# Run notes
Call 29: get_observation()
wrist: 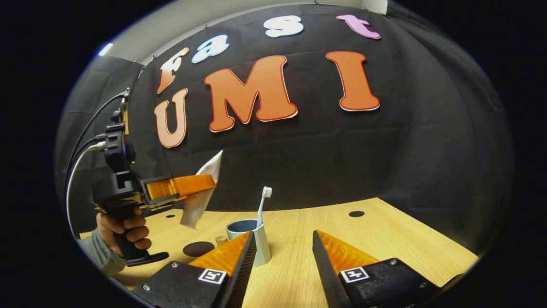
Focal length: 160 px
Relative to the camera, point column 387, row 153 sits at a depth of 0.483 meters.
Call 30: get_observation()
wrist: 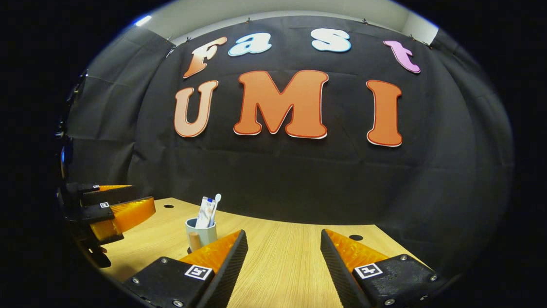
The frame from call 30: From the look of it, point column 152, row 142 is 0.743 meters from the camera.
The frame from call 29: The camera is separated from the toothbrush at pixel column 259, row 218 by 0.285 meters.
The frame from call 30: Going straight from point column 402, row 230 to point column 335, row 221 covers 0.368 meters.
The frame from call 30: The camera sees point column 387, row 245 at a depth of 0.325 meters.
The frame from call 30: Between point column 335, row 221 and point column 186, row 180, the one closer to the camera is point column 335, row 221.
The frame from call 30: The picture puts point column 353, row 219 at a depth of 0.531 meters.
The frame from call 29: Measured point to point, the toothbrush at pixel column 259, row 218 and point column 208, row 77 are 0.668 meters apart.
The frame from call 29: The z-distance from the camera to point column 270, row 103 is 0.546 meters.
